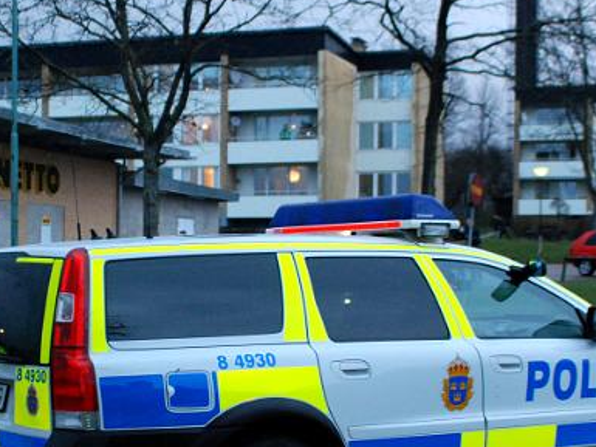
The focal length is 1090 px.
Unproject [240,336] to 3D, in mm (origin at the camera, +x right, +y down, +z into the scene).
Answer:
(-268, 530, 5098)

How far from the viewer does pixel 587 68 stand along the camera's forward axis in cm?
4421

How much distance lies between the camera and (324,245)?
5638mm

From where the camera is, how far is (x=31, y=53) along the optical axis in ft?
101

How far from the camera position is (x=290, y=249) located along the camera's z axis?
18.0ft

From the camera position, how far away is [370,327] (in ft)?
18.2

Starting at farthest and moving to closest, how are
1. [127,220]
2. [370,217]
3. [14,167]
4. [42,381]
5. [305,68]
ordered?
[305,68]
[127,220]
[14,167]
[370,217]
[42,381]

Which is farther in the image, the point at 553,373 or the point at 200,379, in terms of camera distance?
the point at 553,373

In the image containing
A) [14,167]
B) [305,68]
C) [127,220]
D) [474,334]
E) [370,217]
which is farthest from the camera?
[305,68]

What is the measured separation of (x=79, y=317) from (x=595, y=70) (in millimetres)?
43336

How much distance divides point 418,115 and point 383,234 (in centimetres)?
5886

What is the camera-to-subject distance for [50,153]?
36.0 m

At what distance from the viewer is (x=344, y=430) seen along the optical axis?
5.26 meters

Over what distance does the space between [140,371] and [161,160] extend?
94.1 ft

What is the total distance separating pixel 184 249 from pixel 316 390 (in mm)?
920

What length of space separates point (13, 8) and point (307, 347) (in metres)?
22.4

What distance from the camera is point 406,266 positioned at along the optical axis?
5.90 metres

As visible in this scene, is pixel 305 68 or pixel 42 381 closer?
pixel 42 381

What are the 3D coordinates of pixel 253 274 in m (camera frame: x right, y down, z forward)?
(-0.22, 0.25, 5.31)

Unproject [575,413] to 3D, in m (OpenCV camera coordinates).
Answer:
(1.55, 1.07, 6.22)

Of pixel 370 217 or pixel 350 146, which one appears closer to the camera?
pixel 370 217

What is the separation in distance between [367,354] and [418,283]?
626mm

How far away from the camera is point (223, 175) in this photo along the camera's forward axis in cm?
6573
